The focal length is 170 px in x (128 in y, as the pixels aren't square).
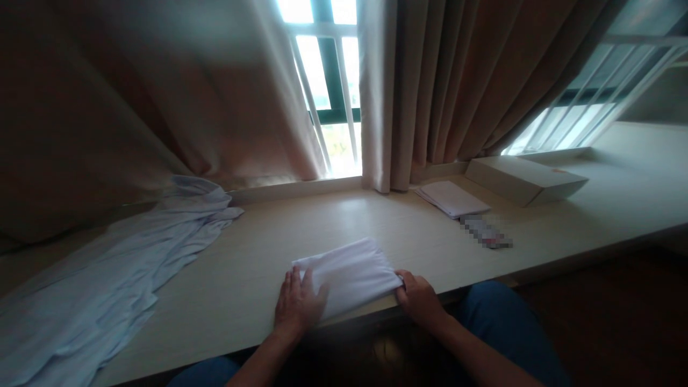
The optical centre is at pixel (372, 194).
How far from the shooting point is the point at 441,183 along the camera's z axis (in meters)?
0.759

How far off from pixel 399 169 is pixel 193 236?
29.50 inches

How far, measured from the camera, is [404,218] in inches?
25.70

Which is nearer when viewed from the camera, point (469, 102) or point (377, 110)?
point (377, 110)

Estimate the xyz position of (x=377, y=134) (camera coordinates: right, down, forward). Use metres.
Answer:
(0.018, -0.282, 0.602)

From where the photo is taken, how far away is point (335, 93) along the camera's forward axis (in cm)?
63.7

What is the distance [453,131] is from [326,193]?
0.688 metres

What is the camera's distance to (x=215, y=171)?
0.664 meters

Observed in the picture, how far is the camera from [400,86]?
0.491 meters

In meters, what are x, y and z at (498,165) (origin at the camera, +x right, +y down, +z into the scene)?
(0.570, -0.178, 0.772)

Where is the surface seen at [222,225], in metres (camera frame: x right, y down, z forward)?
(-0.543, 0.145, 0.615)

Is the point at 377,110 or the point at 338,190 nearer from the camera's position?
the point at 377,110

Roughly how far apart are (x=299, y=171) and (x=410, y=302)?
688 millimetres

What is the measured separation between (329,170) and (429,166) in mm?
483

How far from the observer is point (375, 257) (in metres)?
0.447

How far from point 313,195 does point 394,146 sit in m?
0.456

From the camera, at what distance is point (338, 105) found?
0.669 metres

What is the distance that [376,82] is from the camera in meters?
0.501

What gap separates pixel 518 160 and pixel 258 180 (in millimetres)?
1241

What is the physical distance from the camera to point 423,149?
0.688m
